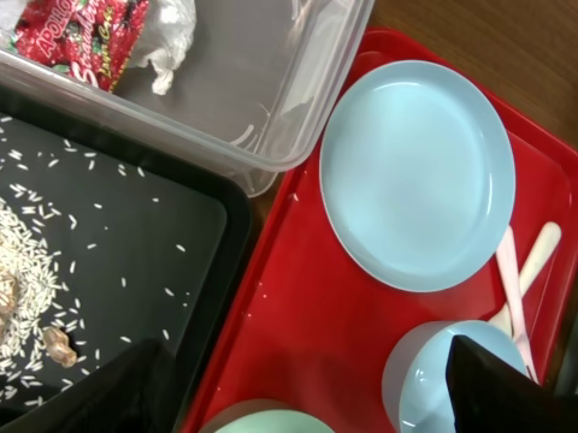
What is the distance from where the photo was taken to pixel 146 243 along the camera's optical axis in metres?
0.266

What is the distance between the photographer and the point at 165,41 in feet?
0.816

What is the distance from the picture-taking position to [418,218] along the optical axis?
32.5 cm

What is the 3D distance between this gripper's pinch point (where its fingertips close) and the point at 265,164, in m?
0.111

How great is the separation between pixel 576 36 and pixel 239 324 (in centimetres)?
44.4

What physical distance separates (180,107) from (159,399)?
218 millimetres

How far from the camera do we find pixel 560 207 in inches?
14.72

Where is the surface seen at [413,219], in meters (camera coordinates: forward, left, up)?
(0.324, -0.105, -0.003)

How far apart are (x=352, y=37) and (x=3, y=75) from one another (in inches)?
7.20

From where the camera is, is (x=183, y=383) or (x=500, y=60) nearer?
(x=183, y=383)

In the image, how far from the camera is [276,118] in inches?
10.97

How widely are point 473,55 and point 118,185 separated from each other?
1.060 ft

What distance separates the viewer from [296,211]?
297 mm

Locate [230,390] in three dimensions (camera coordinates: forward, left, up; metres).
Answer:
(0.279, 0.041, -0.124)

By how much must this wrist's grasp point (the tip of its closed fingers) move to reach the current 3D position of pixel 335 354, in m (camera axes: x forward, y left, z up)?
(0.208, -0.032, -0.074)

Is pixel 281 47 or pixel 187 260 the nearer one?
pixel 187 260

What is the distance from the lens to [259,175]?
0.280m

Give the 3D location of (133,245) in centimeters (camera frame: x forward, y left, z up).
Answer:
(26.4, 10.3, -2.0)

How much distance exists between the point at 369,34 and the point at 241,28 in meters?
0.099

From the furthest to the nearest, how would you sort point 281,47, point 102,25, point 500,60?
point 500,60
point 281,47
point 102,25

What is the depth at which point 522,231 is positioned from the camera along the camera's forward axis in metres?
0.359

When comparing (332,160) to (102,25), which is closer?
(102,25)

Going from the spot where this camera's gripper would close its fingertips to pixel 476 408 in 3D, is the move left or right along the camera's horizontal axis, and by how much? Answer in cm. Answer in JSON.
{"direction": "right", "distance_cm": 3.5}

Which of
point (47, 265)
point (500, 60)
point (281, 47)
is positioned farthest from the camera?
point (500, 60)

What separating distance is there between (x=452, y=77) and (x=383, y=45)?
6.5 centimetres

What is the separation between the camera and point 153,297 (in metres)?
0.267

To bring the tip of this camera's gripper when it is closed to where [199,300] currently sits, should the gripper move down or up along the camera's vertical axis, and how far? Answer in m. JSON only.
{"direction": "down", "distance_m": 0.024}
